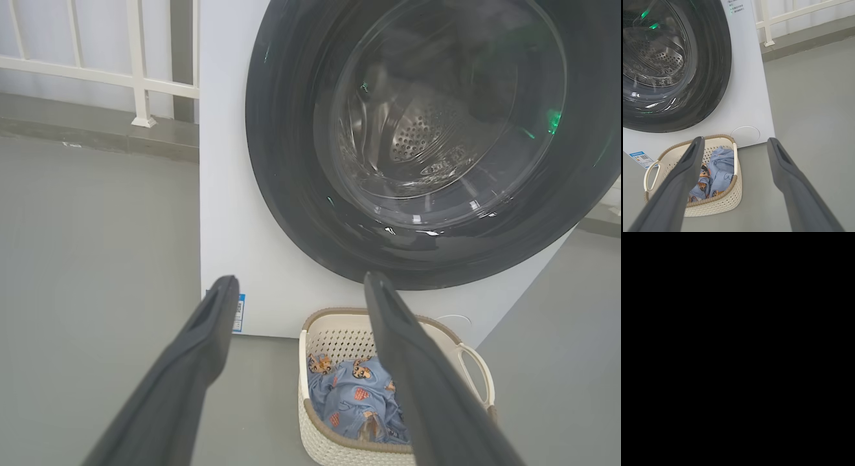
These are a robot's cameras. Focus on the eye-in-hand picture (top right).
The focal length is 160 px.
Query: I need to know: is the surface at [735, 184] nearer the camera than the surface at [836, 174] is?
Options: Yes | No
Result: Yes
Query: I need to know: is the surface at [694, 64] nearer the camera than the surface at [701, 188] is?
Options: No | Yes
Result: Yes
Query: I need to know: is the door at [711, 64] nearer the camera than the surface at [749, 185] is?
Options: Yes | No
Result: Yes
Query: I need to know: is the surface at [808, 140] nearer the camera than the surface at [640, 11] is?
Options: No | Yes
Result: No
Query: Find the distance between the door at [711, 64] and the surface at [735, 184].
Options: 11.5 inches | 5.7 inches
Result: 11.5 inches
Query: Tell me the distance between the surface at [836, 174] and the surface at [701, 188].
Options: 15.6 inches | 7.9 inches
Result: 15.6 inches
